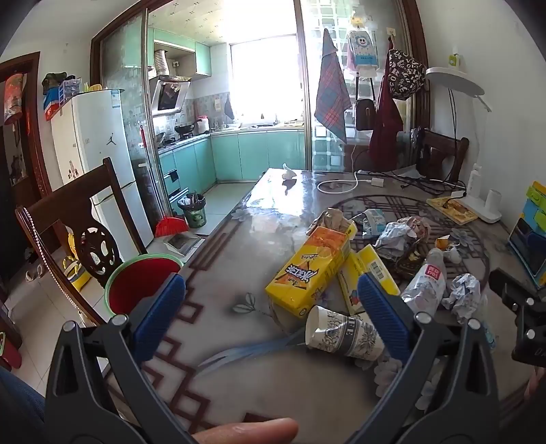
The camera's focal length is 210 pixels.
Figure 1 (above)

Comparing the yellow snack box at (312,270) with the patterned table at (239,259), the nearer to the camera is the yellow snack box.
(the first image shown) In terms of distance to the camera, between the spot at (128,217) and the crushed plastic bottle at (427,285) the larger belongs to the spot at (128,217).
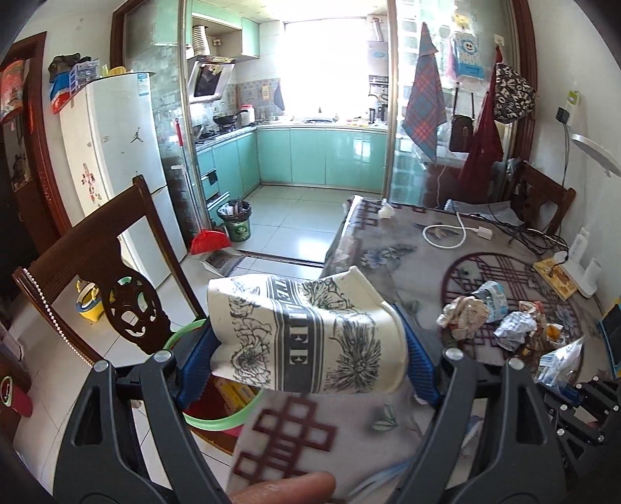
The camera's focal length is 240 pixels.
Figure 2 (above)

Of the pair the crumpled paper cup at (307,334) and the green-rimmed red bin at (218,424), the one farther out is the green-rimmed red bin.
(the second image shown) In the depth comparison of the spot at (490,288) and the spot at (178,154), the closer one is the spot at (490,288).
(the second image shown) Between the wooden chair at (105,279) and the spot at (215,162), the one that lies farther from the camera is the spot at (215,162).
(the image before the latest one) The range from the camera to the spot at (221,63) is 268 cm.
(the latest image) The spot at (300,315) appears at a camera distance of 9 cm.
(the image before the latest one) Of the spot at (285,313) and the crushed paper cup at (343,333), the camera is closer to the crushed paper cup at (343,333).
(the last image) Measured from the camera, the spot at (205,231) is 157 cm away.
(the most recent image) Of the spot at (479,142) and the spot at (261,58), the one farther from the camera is the spot at (261,58).
